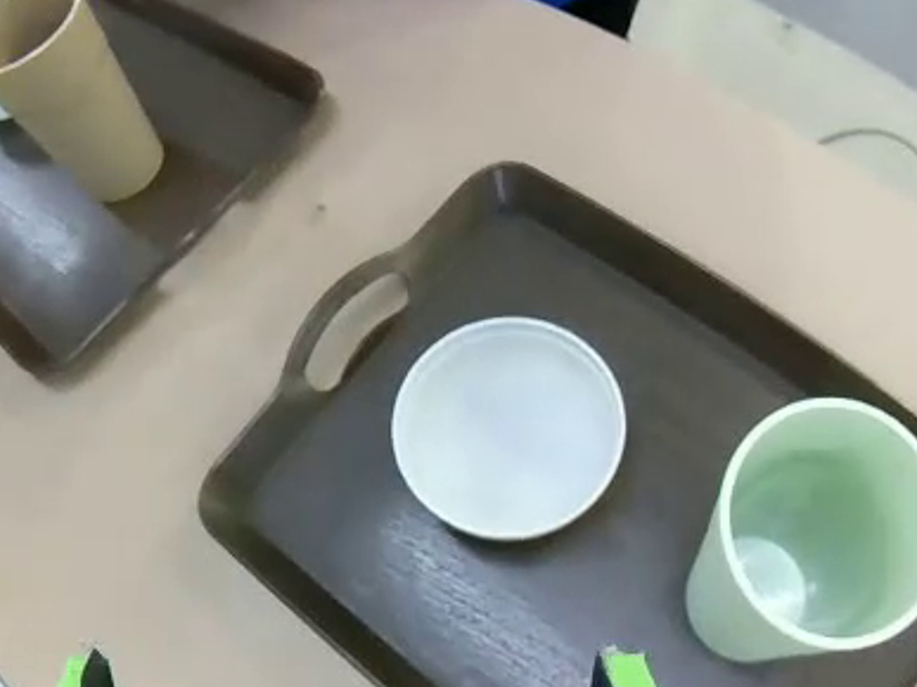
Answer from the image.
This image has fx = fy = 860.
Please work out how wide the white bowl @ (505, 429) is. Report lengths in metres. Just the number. 0.115
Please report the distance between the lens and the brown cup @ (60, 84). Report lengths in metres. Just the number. 0.470
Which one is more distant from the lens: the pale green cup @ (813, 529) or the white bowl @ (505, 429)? white bowl
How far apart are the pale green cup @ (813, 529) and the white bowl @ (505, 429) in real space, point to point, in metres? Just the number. 0.168
